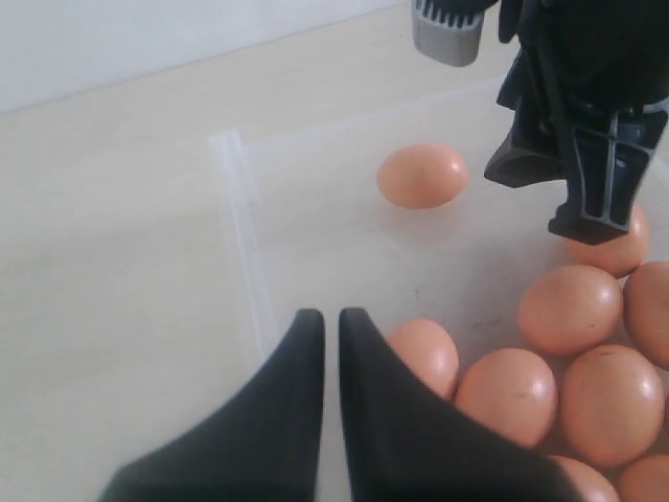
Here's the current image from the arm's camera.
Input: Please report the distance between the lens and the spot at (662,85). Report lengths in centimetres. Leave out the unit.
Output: 18.9
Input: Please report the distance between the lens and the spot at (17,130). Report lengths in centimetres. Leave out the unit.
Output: 48.1
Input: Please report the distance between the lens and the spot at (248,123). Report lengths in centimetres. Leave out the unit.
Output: 43.8
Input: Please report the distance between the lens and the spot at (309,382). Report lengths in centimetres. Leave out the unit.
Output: 8.2
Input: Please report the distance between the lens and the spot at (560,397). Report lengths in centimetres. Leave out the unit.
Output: 23.4
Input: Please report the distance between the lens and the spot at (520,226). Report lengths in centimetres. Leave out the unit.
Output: 33.5
